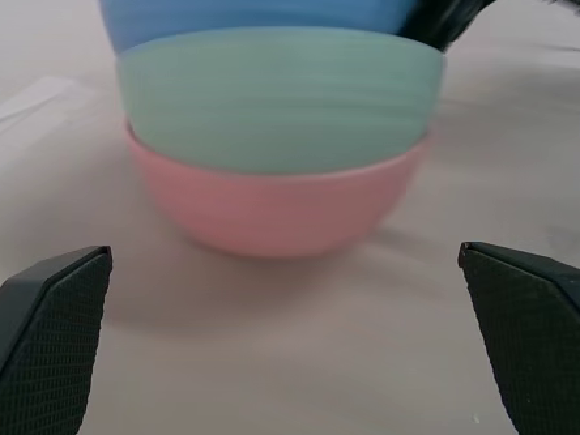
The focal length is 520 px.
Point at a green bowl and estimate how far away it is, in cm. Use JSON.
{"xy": [257, 99], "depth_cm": 17.3}
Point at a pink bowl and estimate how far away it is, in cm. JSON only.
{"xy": [246, 214], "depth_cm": 19.8}
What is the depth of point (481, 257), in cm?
9.1
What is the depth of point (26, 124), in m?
0.357
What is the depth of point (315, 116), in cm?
17.5
